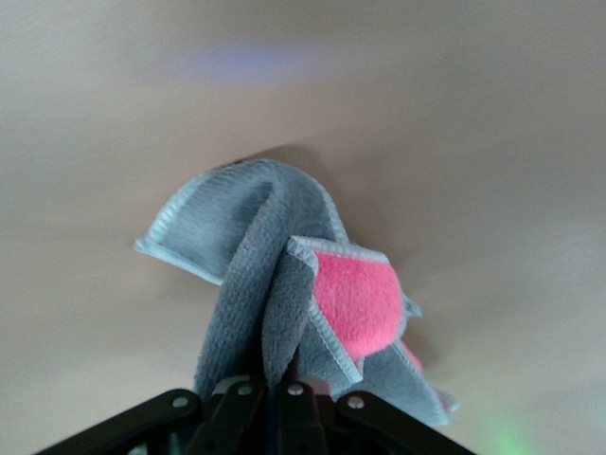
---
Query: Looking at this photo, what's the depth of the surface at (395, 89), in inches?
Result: Roughly 5.7 in from the viewpoint.
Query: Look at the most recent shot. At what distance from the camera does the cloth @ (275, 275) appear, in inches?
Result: It's 5.4 in away.
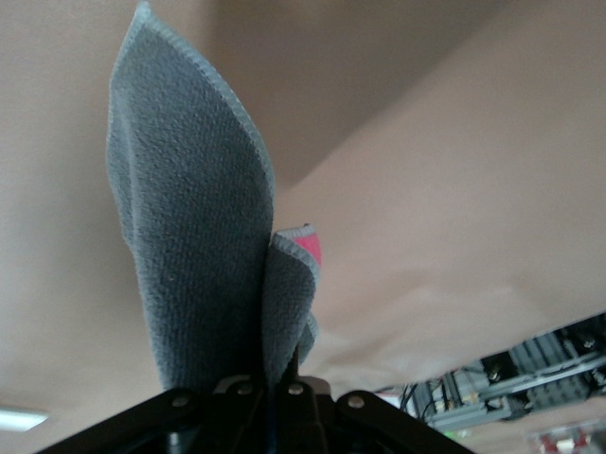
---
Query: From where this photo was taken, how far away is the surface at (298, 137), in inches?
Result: Maybe 12.3 in.
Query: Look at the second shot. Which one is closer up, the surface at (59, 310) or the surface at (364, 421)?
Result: It looks like the surface at (364, 421) is nearer.
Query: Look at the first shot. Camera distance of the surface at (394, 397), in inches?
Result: Maybe 8.3 in.
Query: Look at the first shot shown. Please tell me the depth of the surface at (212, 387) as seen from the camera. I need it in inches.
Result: It's about 5.1 in away.
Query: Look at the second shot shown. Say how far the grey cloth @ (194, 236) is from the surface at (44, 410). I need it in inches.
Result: The distance is about 35.6 in.
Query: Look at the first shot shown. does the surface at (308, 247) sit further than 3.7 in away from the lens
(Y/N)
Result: Y.
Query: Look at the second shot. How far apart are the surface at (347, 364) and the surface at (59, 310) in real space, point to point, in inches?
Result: 19.3 in
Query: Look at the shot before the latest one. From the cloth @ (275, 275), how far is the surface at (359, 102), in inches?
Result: 3.0 in or so.
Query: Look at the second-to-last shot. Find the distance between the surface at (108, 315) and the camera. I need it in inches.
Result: It's roughly 7.4 in from the lens.
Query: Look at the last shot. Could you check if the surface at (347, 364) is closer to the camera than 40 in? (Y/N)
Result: Y.
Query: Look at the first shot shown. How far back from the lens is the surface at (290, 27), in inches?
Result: Around 5.0 in.
